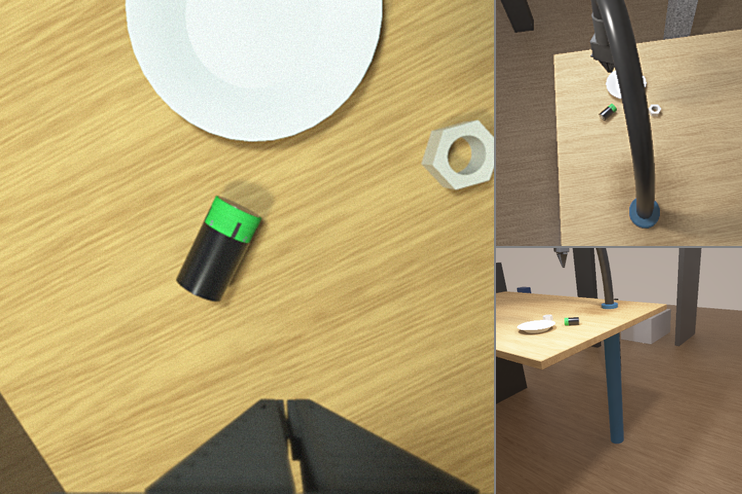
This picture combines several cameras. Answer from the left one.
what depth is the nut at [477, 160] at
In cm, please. 33.7 cm
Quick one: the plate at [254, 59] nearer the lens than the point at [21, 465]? yes
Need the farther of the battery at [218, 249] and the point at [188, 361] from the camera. the point at [188, 361]
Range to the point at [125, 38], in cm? 32.8 cm
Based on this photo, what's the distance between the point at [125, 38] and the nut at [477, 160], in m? 0.239 m
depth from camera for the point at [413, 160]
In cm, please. 34.7 cm
